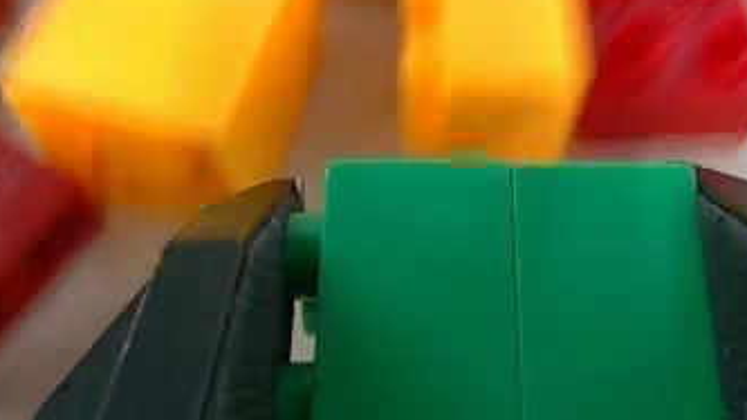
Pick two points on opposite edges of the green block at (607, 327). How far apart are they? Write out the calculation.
Real size ≈ 1.8 cm
Edges: (521, 332), (709, 323)
Size in the image = √((709 - 521)² + (332 - 323)²) = 188 px
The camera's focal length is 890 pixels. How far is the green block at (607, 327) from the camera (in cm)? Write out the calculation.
Distance from the camera = focal length × real size / size in the image = 890 × 1.8 / 188 = 8.5 cm
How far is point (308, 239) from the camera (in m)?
0.091
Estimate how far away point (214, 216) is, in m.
0.088
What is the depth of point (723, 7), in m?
0.141
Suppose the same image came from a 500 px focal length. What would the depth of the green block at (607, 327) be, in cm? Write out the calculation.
Distance from the camera = focal length × real size / size in the image = 500 × 1.8 / 188 = 4.8 cm
